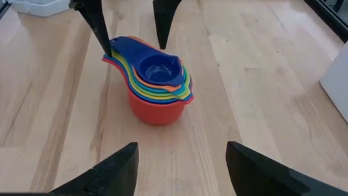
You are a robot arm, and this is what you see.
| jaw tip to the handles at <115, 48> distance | 212 mm |
